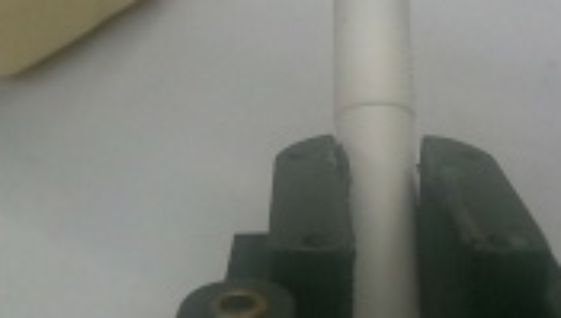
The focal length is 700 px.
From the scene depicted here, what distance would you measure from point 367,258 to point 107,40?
14.2cm

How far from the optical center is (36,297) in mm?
173

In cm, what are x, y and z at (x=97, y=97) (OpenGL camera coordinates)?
(-5.1, 1.7, -20.3)

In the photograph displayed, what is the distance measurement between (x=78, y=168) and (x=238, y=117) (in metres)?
0.045

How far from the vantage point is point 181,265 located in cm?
17.3

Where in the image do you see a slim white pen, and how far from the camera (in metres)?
(376, 43), 0.105 metres

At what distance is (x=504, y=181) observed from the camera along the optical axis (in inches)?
3.67

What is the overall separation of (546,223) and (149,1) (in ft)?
0.440

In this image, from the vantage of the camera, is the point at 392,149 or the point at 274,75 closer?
the point at 392,149

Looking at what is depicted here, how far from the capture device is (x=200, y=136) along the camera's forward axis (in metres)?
0.192

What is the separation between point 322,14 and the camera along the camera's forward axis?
21.0 centimetres

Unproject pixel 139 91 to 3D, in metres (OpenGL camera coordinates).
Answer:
(-0.040, 0.019, -0.202)

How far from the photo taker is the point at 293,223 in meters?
0.086

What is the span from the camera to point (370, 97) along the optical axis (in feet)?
0.336

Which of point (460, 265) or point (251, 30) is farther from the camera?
point (251, 30)

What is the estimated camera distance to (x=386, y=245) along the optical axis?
0.096 metres

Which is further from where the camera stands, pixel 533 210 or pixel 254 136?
pixel 254 136
